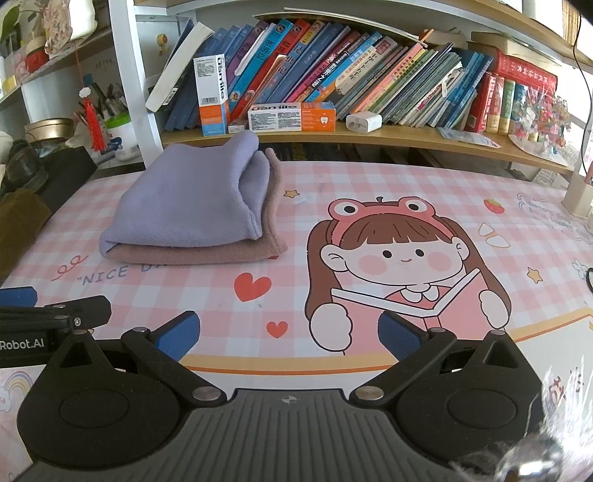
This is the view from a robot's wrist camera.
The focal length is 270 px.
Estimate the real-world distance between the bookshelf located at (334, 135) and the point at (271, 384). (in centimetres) 37.9
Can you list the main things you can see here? Books, shelf, folded cloths, small boxes, patterned desk cover, red tassel, robot gripper
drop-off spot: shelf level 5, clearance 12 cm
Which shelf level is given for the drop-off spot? The drop-off spot is on shelf level 5.
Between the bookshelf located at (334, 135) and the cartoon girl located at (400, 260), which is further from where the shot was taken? bookshelf
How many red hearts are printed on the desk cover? There are two red hearts on the cover.
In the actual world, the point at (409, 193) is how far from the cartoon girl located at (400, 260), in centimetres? 13.8
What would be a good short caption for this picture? Robot gripper over a desk with folded cloths
